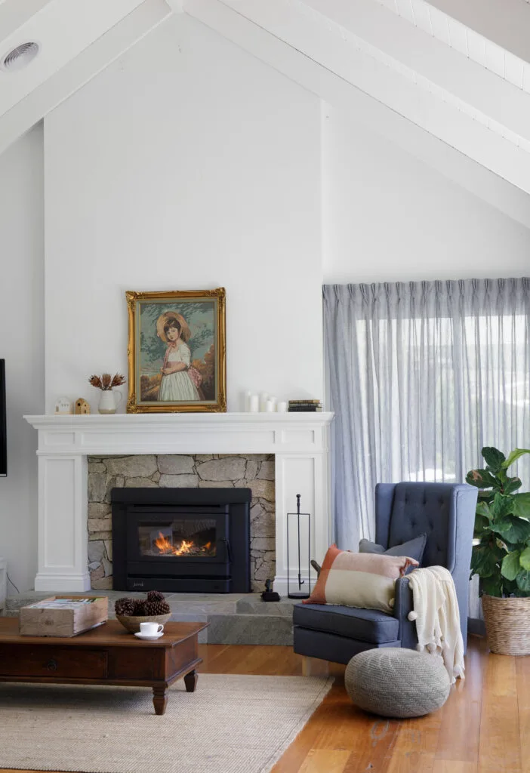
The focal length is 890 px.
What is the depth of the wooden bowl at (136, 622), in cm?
430.1
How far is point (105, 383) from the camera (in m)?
6.410
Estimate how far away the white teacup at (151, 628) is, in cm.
422.3
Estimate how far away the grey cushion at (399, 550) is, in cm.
505.1
